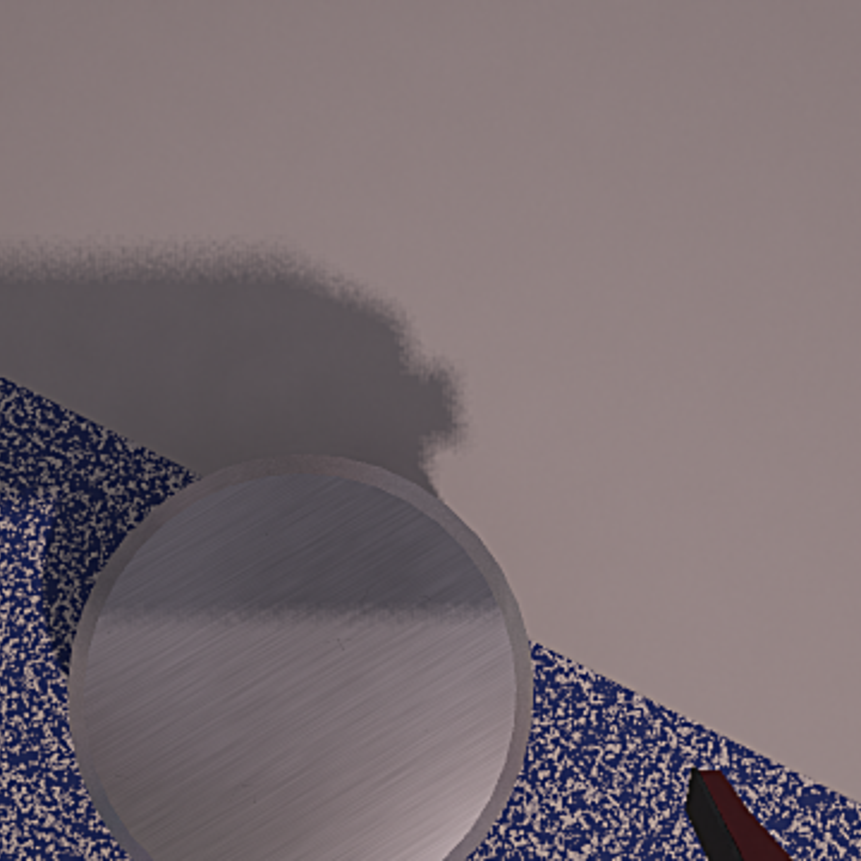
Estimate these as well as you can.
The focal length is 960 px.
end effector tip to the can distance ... 48 millimeters
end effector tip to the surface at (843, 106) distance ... 203 millimeters
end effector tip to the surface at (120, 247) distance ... 135 millimeters
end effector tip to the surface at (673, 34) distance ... 194 millimeters
